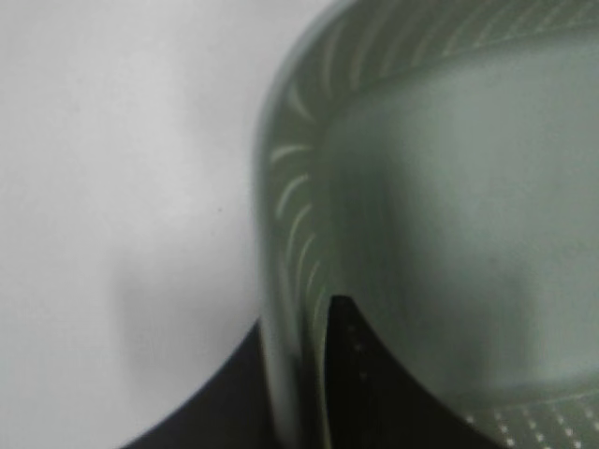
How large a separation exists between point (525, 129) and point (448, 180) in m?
0.032

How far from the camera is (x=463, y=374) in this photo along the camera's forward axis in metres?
0.178

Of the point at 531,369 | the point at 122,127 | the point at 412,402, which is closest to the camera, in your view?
the point at 412,402

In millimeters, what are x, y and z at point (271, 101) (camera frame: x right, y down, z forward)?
(-9, -36, 155)

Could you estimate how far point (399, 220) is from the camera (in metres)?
0.168

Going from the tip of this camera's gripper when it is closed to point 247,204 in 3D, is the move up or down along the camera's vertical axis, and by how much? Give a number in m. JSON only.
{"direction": "up", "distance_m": 0.037}

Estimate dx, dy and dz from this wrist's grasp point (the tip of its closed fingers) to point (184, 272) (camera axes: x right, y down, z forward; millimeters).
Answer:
(-43, -13, 42)

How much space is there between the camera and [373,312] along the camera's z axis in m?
0.172

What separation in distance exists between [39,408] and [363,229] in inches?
5.21

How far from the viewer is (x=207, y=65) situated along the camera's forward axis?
15.2cm

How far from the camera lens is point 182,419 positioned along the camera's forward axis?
6.8cm

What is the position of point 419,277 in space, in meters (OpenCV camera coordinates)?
(0.045, 0.025, 0.171)

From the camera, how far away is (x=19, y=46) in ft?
0.479

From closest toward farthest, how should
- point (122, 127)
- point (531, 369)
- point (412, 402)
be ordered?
1. point (412, 402)
2. point (122, 127)
3. point (531, 369)

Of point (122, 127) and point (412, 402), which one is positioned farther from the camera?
point (122, 127)

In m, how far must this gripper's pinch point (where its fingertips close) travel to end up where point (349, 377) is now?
0.038

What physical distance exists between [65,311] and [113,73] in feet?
0.271

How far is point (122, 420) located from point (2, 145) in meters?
0.104

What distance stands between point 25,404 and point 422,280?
0.150 m

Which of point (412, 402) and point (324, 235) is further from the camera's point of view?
point (324, 235)

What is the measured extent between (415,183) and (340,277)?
44mm

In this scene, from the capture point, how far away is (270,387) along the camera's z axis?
0.254ft

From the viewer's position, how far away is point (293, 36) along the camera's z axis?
0.152m

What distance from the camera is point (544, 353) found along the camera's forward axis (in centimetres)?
17.8

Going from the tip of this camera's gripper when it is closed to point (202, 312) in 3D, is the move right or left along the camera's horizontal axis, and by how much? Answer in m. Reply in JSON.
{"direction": "left", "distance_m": 0.037}

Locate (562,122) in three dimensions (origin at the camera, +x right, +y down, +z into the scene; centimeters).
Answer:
(9.3, -3.1, 16.4)
